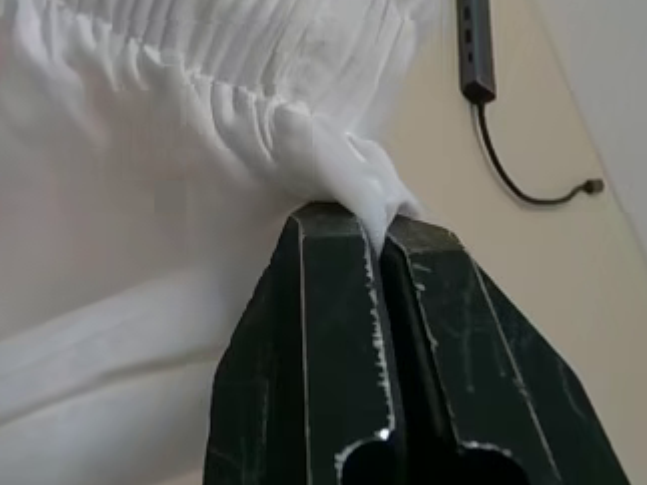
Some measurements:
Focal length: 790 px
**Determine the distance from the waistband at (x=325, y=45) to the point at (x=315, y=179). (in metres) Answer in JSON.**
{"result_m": 0.021}

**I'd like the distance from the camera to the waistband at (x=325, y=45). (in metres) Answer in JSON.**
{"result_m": 0.099}

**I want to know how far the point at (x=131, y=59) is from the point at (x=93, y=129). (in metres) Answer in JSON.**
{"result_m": 0.012}

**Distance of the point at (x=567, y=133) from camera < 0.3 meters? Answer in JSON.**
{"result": false}

